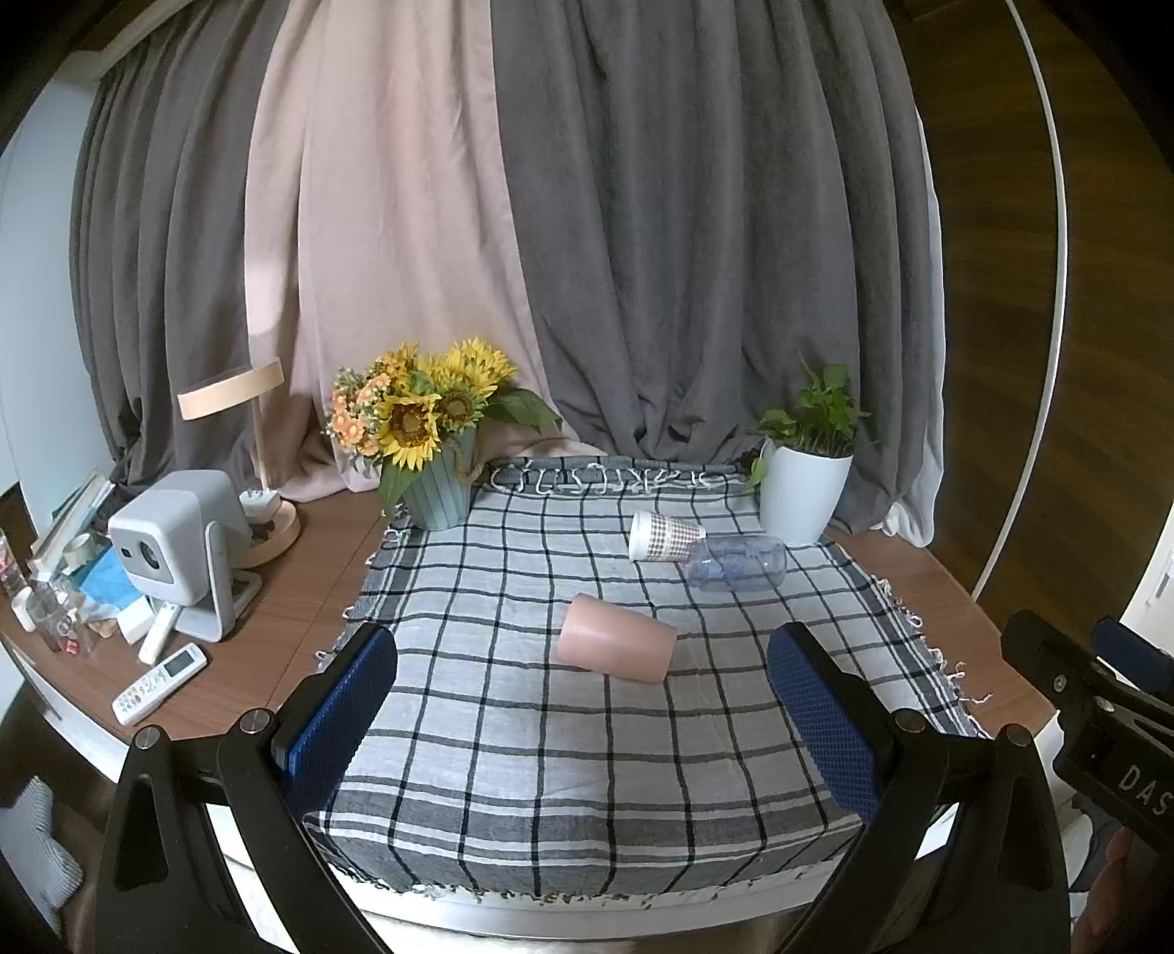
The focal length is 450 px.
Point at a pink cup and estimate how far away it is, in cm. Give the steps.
Location: (601, 637)
Edge pixels: (562, 624), (669, 660)
Size in pixels = √((669 − 562)² + (660 − 624)²) = 113 px
Physical size ≈ 10.4 cm
Depth = focal length × physical size ÷ size in pixels = 450 × 10.4 ÷ 113 = 41.4 cm
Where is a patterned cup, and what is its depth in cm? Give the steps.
Location: (654, 538)
Edge pixels: (629, 536), (704, 536)
Size in pixels = 704 − 629 = 75 px
Physical size ≈ 10.0 cm
Depth = focal length × physical size ÷ size in pixels = 450 × 10.0 ÷ 75 = 60.0 cm
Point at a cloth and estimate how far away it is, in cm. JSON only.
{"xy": [503, 766], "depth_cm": 32.9}
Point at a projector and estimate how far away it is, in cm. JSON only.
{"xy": [202, 514], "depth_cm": 38.3}
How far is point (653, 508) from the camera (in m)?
0.723
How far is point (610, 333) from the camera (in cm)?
64.6
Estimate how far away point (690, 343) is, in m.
0.652
